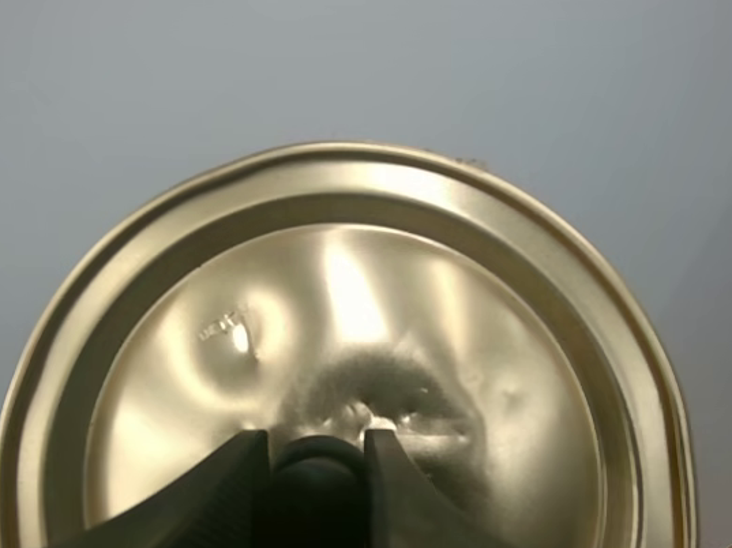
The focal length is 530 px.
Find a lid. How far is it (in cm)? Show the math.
Pixel: (341, 289)
Endpoints: (34, 332), (684, 418)
Size in the image = sqrt((684 - 34)^2 + (418 - 332)^2) = 656 px
Actual size ≈ 16.2 cm
Depth = focal length * actual size / size in the image = 530 * 16.2 / 656 = 13.1 cm
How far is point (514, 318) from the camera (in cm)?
13.6
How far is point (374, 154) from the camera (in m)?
0.133
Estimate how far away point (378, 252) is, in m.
0.140
